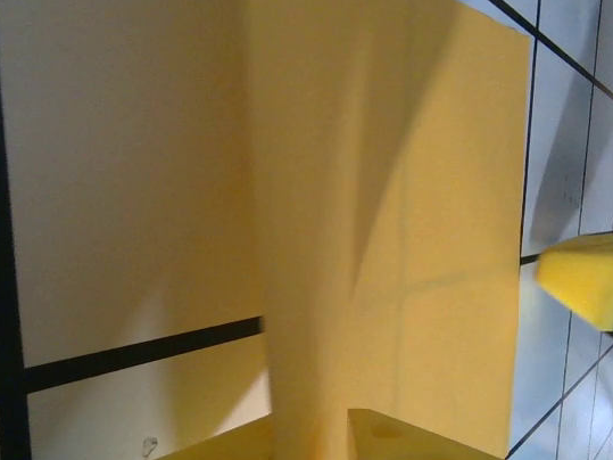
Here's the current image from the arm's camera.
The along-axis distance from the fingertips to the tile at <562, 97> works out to 7in.
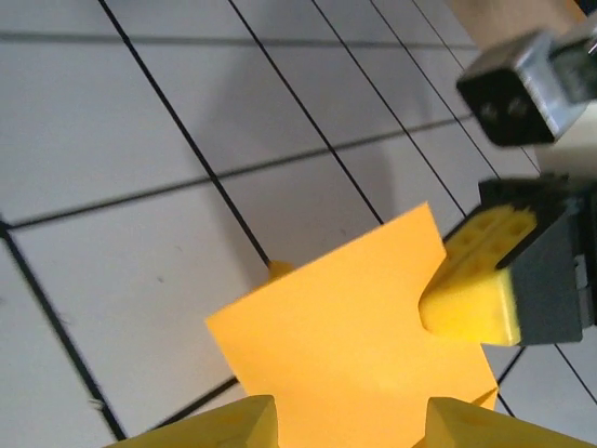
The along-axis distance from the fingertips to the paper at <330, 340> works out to 3in.
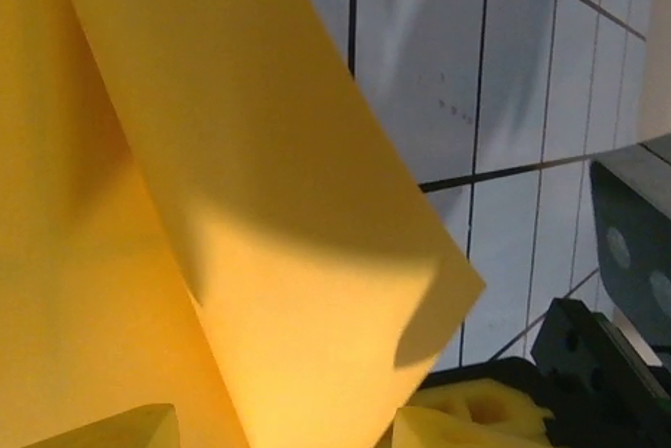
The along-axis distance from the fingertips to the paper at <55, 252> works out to 1in.
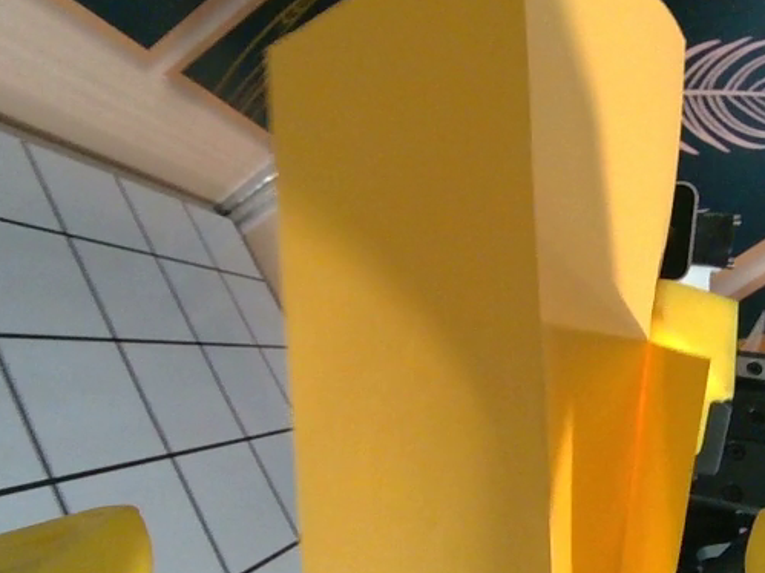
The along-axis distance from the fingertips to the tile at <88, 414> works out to 10in.
